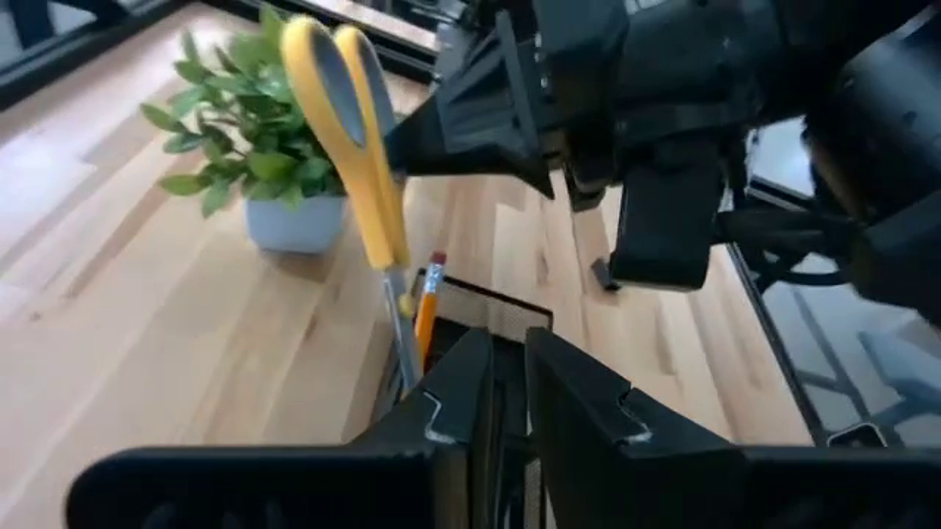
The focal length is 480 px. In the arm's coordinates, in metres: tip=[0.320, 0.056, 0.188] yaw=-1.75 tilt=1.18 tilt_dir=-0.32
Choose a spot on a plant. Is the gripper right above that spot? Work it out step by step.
Plant: pixel (237, 108)
Where the gripper would land: below the image
Gap right in the image ≈ -0.127 m
Gap up in the image ≈ 0.192 m
Image right, in the arm's axes = (cos(yaw), sin(yaw)) = (cos(-1.75), sin(-1.75)) = (-0.178, -0.984)
Image up, in the arm's axes = (-sin(yaw), cos(yaw)) = (0.984, -0.178)
Move = gap right * image right + gap up * image up = -0.127 * (-0.178, -0.984) + 0.192 * (0.984, -0.178) = (0.212, 0.091) m
New position = tip + move = (0.320, 0.056) + (0.212, 0.091) = (0.532, 0.147) m
Length of the move = sqrt(0.212^2 + 0.091^2) = 0.231 m
Lined up (within 0.02 m)? 0.231 >= 0.02, so no
